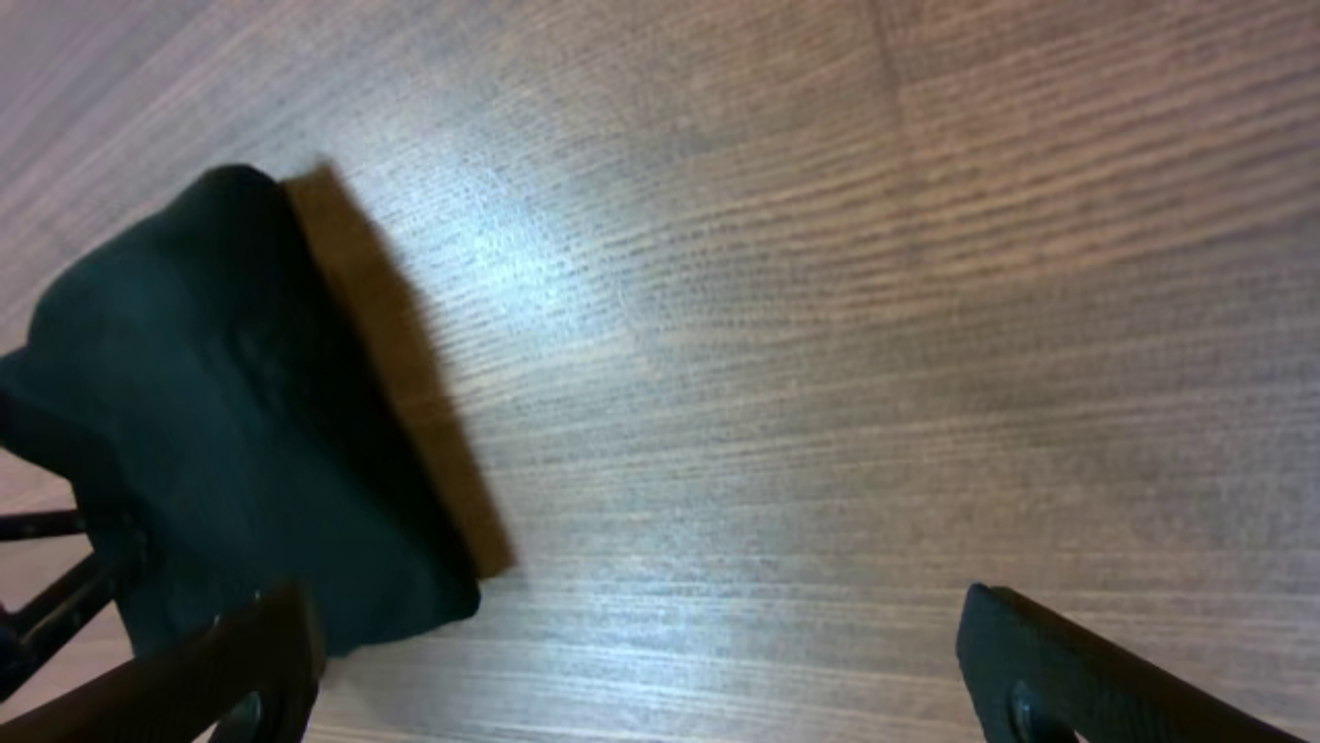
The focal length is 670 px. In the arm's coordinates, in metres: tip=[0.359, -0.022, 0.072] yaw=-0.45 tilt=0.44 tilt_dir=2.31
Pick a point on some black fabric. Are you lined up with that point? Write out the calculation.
Black fabric: at (190, 389)
Where the gripper would land: (789, 427)
Offset right in the image ~ -0.176 m
Offset up in the image ~ -0.002 m
Image right, in the arm's axes = (cos(yaw), sin(yaw)) = (cos(-0.45), sin(-0.45)) = (0.900, -0.435)
Image up, in the arm's axes = (-sin(yaw), cos(yaw)) = (0.435, 0.900)
Move = offset right * image right + offset up * image up = -0.176 * (0.900, -0.435) + (-0.002) * (0.435, 0.900) = (-0.159, 0.075) m
New position = tip + move = (0.359, -0.022) + (-0.159, 0.075) = (0.200, 0.053) m
Length of the move = sqrt((-0.159)**2 + 0.075**2) = 0.176 m
Lined up (within 0.02 m)? 0.176 >= 0.02, so no
